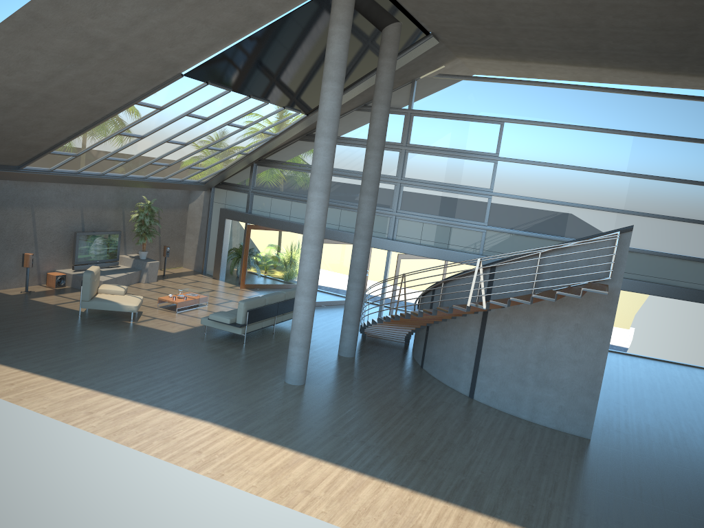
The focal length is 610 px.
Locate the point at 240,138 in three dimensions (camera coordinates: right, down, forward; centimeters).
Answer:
(-292, -330, 1603)

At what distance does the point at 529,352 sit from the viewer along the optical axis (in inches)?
419

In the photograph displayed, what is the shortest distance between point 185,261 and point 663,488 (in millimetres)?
15988

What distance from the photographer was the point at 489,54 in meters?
14.6

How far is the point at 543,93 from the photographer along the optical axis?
1503 centimetres

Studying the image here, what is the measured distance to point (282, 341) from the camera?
13.6 m

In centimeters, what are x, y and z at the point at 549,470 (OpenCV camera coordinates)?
(286, 299, 883)

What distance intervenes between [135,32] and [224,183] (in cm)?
1013

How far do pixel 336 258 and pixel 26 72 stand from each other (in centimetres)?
982

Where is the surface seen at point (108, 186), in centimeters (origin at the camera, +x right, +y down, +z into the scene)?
(-685, -217, 1713)

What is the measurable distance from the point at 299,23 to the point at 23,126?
5.50 m

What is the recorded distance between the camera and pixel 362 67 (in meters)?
13.8

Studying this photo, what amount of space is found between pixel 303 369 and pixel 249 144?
8.04m

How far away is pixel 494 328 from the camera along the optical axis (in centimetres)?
1111

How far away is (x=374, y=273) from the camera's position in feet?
83.4

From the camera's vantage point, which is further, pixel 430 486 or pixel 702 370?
pixel 702 370

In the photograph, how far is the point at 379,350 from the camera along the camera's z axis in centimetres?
1385

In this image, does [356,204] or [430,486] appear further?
[356,204]

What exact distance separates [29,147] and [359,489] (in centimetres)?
970

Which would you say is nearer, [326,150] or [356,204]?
[326,150]

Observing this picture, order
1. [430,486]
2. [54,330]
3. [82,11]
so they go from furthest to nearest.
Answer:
[54,330] > [82,11] > [430,486]

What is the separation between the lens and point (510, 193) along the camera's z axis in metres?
15.5

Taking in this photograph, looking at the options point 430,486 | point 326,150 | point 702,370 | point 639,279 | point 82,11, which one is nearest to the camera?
point 430,486
